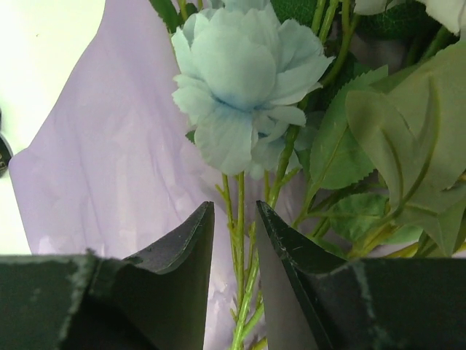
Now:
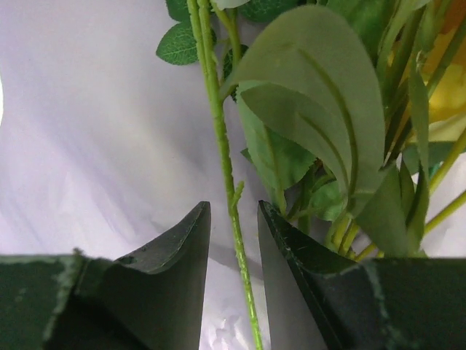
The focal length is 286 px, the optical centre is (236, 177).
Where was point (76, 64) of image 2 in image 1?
hidden
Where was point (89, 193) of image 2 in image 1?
[143, 133]
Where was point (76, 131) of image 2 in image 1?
[153, 75]
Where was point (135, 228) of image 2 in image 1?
[173, 178]
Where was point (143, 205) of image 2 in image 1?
[188, 160]
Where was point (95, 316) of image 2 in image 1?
on the gripper
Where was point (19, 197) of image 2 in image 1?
[73, 115]
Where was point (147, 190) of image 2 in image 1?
[198, 149]
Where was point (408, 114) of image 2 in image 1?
out of view
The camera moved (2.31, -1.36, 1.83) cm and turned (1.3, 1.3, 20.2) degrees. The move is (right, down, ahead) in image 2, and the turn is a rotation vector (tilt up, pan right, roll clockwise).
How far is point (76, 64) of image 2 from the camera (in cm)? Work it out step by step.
In image 1: hidden, so can't triangulate
Estimated depth ≈ 18.7 cm
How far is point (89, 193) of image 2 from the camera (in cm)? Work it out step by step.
In image 1: (143, 133)
Lens distortion: small
Without the rotation = (143, 133) rotated by (-1.3, -1.3, -20.2) degrees = (128, 175)
Disparity in x = 128 - 89 = 39 px
Pixels from centre = 128 - 236 = -108 px
Depth = (focal length × move right - pixels from centre × move ahead) / disparity = (286 × 2.31 - (-108) × 1.83) / 39 = (660.66 - (-197.64)) / 39 = 858.3 / 39 = 22.0 cm
